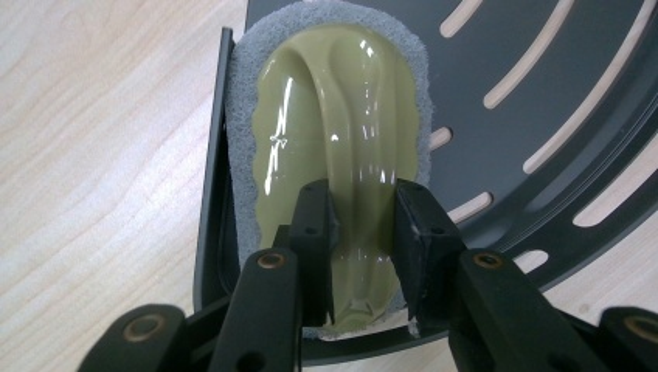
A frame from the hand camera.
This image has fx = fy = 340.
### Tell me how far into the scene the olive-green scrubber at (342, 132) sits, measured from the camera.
4 inches.

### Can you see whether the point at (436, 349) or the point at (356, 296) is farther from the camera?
The point at (436, 349).

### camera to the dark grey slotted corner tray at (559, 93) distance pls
7 inches.

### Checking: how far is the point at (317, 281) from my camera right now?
3 inches.

